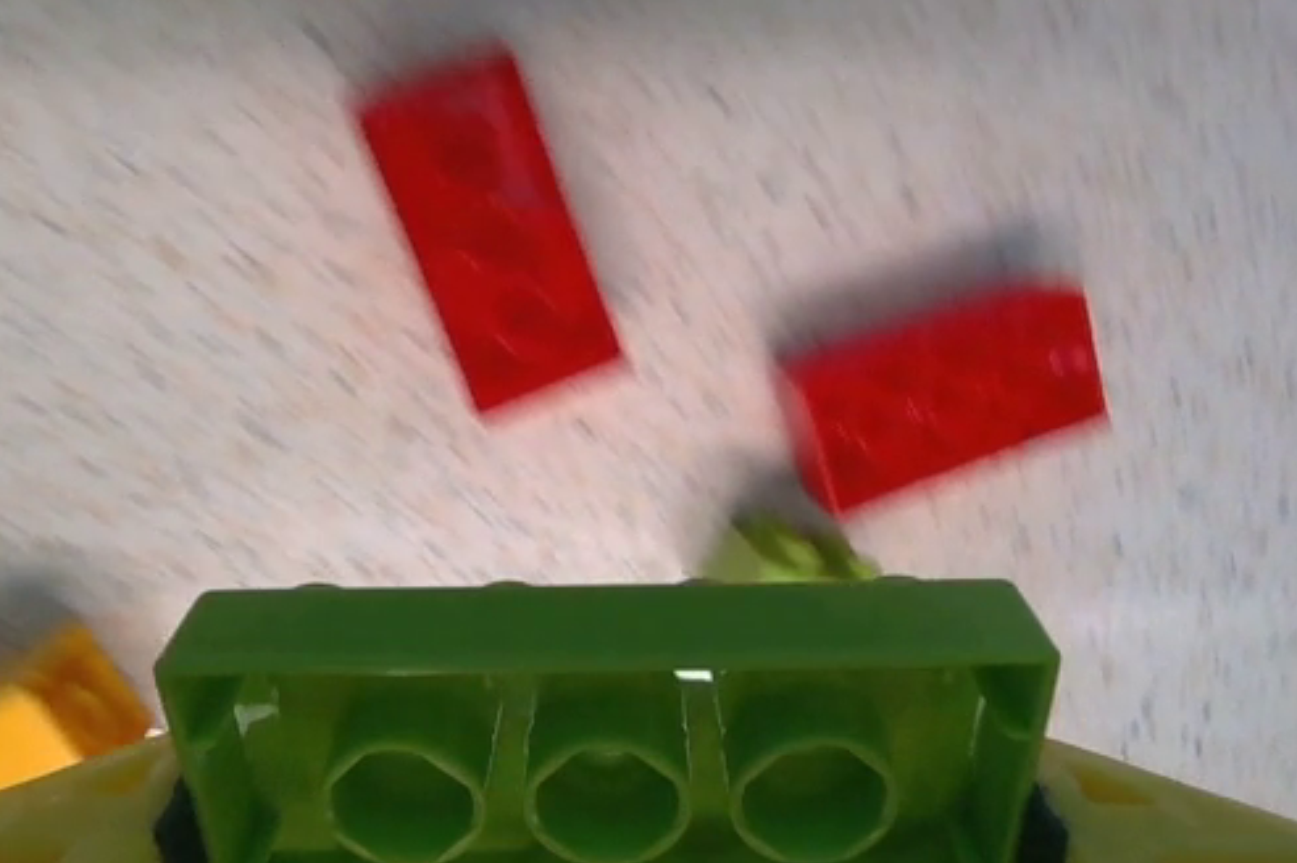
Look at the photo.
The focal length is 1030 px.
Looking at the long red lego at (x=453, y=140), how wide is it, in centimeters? 2.9
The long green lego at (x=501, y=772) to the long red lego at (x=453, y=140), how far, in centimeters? 13.0
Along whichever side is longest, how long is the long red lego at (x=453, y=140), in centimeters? 6.1
